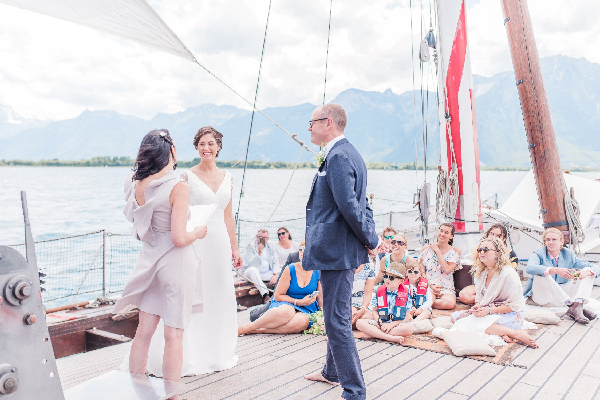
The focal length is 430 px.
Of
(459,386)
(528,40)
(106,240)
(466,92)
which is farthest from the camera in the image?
(106,240)

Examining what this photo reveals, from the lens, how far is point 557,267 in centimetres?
447

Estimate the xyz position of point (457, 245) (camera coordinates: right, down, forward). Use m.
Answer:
(2.07, 0.60, 5.59)

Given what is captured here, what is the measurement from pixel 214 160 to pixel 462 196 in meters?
3.69

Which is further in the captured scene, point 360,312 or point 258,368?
point 360,312

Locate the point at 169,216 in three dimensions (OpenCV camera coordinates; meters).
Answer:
(-0.66, 0.08, 2.14)

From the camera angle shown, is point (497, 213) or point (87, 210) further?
point (87, 210)

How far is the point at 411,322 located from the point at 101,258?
17.4m

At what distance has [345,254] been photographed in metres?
2.24

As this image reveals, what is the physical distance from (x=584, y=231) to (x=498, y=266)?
3.13 meters

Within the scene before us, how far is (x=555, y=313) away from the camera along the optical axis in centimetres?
427

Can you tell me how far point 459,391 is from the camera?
2557mm

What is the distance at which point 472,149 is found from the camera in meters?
5.47

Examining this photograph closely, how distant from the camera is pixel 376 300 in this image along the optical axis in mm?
3893

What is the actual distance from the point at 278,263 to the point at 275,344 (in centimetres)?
327

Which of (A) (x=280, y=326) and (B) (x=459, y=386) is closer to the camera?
(B) (x=459, y=386)

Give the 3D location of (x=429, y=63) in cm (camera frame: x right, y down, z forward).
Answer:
(201, -211, 660)

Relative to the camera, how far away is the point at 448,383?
268 centimetres

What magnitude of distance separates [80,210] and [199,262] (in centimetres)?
4702

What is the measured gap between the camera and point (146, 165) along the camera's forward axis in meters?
2.17

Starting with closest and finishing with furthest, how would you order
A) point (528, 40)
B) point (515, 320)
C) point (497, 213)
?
point (515, 320) < point (528, 40) < point (497, 213)

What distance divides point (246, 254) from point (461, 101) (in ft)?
12.8

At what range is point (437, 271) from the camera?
16.7 ft
